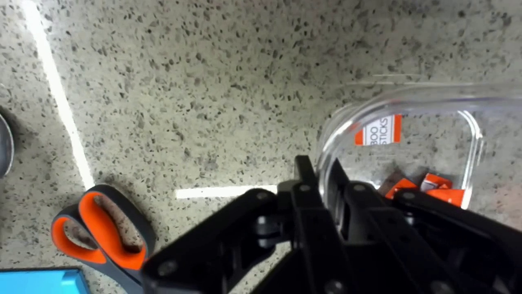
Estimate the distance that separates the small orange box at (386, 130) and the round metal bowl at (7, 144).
10.3 inches.
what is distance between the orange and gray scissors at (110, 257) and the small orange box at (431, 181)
9.6 inches.
